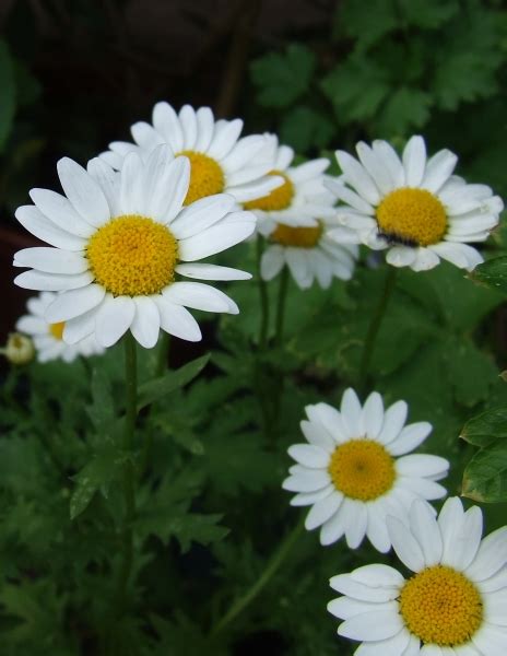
i need the depth for the green stem at (128, 467)
Use centimeters. A rough figure will do. 26 centimetres
Find the depth of the yellow disc floret at (132, 256). Use centimeters. A rough figure will do. 23 centimetres
Checking: how far is the green stem at (128, 467) from the white daisy petal at (217, 236)? Use centimeters. A rough figure will do. 5 centimetres
Which one is closer up, the bright white bloom at (128, 248) or the surface at (308, 547)? The bright white bloom at (128, 248)
What is the Euclidean distance between the green leaf at (169, 382) and the yellow disc floret at (132, 256)? Use centimeters. A rough figure will do. 3 centimetres
